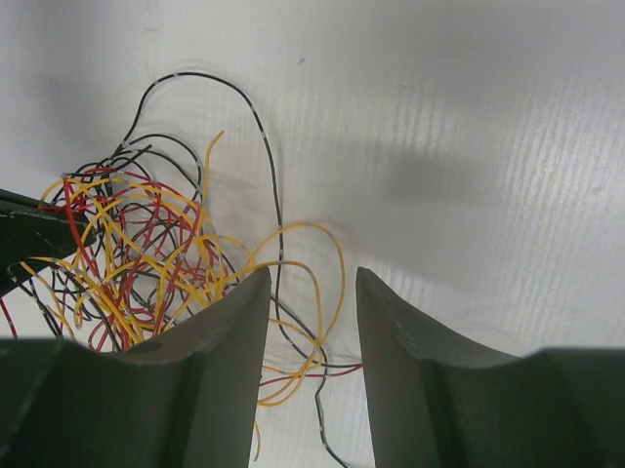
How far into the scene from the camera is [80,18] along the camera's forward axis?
0.214 meters

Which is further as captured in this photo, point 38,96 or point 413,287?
point 38,96

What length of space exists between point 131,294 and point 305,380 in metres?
0.124

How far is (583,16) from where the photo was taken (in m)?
0.138

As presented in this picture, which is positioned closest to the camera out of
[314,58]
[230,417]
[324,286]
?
[230,417]

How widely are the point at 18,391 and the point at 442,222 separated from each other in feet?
0.539

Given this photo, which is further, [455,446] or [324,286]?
[324,286]

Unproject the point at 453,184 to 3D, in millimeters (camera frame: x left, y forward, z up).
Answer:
(-61, 166, 21)

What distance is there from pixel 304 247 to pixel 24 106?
0.208 meters

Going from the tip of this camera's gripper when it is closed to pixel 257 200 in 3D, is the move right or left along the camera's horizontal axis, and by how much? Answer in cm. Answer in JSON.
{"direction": "left", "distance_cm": 2.9}

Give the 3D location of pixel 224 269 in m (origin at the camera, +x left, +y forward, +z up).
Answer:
(0.052, 0.219, -0.021)

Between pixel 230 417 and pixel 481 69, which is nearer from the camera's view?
pixel 230 417

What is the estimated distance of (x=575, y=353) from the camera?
3.3 cm

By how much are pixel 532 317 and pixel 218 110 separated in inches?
7.16

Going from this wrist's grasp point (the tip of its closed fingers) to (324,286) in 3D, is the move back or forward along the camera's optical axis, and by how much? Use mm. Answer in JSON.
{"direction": "forward", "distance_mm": 52}

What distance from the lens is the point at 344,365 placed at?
21.1 cm

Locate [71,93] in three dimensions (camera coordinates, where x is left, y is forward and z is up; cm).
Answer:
(14.8, 22.9, 8.5)

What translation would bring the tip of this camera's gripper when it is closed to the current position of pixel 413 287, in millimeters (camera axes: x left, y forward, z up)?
(-49, 35, -8)

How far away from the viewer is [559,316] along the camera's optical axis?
0.165 metres

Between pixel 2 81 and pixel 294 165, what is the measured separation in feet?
0.694

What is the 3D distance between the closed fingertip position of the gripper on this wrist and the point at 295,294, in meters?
0.063

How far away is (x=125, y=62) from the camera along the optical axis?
8.29 inches

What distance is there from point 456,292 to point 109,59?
0.225m

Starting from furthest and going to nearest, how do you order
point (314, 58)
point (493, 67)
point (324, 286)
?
1. point (324, 286)
2. point (314, 58)
3. point (493, 67)

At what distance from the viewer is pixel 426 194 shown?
0.562 feet

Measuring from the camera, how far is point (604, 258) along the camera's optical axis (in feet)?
0.504

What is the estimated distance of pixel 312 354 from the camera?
21.6 centimetres
